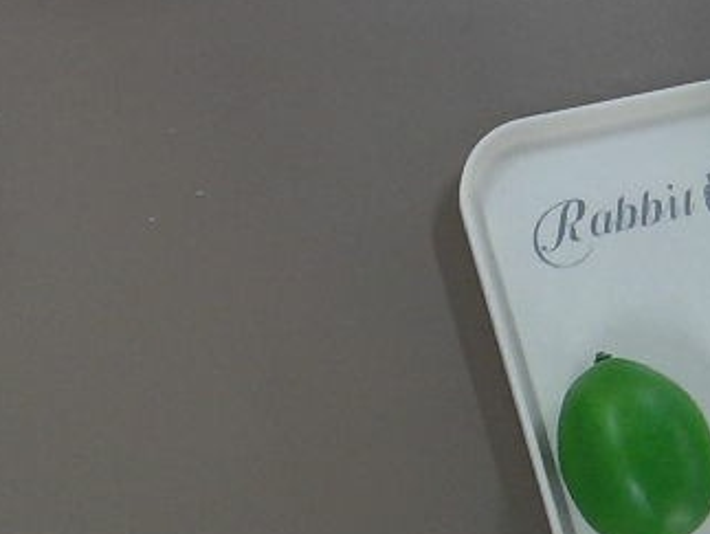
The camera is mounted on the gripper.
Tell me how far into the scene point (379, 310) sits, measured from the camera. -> 16.3 inches.
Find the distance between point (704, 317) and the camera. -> 17.1 inches.
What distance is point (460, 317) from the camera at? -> 16.5 inches.
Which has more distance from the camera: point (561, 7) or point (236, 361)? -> Point (561, 7).
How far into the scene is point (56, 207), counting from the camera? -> 16.0 inches.
